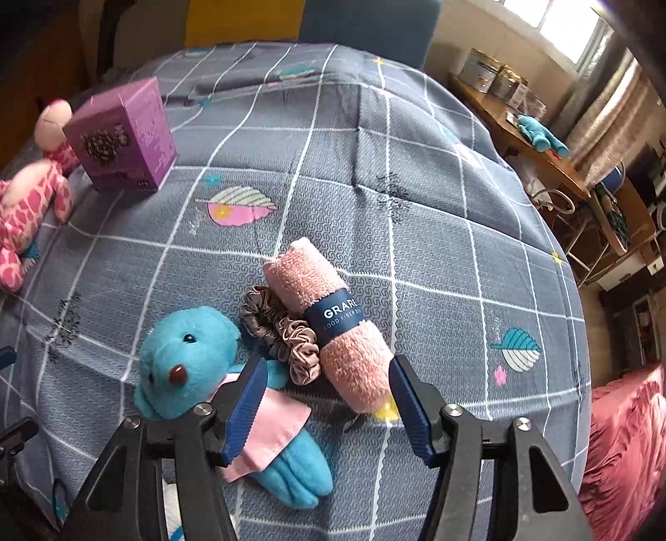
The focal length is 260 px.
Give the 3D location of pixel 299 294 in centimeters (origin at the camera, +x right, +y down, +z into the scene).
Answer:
(-1.8, 0.2, 16.0)

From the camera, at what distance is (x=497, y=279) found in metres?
0.243

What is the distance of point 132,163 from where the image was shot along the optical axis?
0.176 metres

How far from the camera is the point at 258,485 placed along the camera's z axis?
0.135 m

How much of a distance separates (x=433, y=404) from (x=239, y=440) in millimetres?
69

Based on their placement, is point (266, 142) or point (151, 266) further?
point (266, 142)

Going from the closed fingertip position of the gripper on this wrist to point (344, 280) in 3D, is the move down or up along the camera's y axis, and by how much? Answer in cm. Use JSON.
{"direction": "up", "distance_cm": 4.5}

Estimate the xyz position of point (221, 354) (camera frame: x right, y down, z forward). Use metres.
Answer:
(-0.059, 0.036, 0.131)

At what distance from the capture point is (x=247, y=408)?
0.283ft

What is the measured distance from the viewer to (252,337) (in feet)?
0.580

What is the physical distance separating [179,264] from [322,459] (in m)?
0.188

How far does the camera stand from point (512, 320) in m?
0.225

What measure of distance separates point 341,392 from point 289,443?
46 mm

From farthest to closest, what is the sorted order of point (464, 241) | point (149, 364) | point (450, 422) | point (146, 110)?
point (464, 241) → point (146, 110) → point (149, 364) → point (450, 422)

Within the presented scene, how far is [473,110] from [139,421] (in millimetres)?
883

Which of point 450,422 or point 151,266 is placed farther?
point 151,266

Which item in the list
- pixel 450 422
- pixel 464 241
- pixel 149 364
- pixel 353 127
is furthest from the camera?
pixel 353 127

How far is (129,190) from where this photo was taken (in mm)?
212

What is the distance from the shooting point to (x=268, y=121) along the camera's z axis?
0.295 m

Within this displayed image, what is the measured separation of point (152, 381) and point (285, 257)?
0.115m

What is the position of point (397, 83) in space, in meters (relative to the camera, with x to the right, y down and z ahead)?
(0.127, -0.375, 0.339)

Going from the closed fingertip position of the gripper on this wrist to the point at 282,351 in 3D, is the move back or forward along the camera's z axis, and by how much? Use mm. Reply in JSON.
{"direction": "forward", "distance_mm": 38}

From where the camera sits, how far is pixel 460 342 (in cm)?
20.5

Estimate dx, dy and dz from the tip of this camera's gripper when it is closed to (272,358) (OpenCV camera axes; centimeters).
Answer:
(-4.0, 1.1, 4.3)

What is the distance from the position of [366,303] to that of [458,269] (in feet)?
0.370

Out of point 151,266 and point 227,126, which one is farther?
point 227,126

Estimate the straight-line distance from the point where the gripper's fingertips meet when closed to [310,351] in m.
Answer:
0.019
